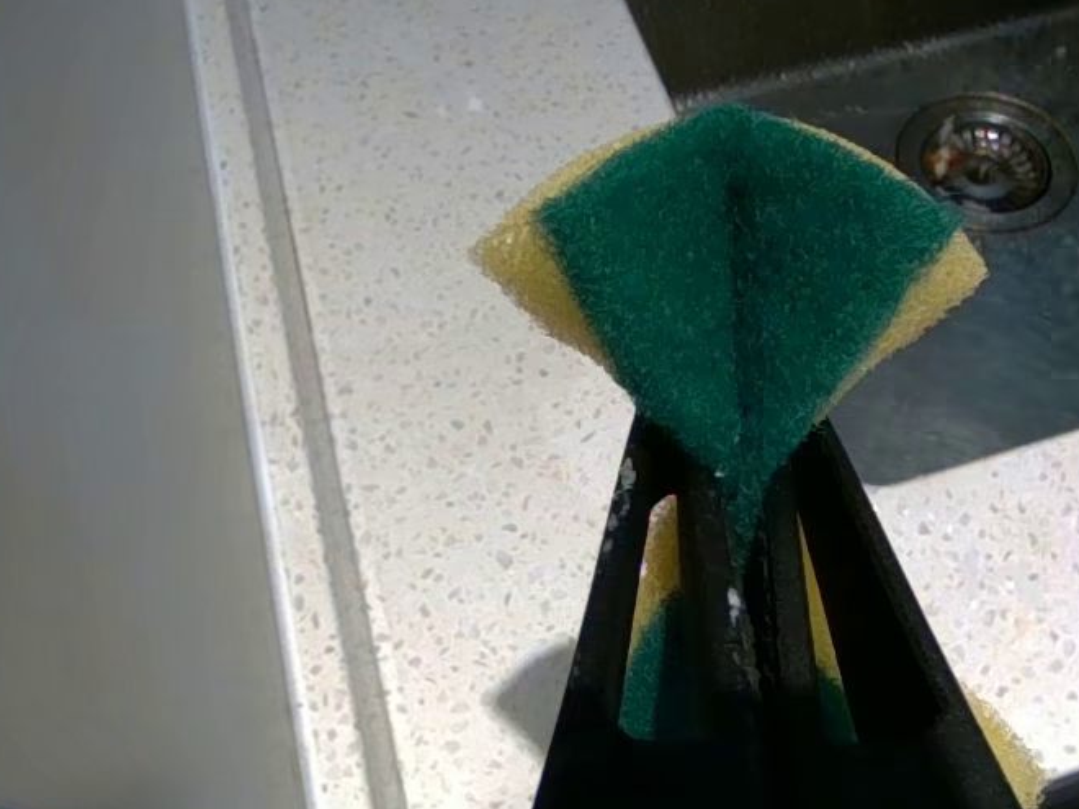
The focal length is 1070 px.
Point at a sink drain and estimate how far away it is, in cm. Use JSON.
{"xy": [984, 152], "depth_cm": 70.4}
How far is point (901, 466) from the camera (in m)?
0.590
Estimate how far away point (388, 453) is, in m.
0.353
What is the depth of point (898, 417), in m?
0.607
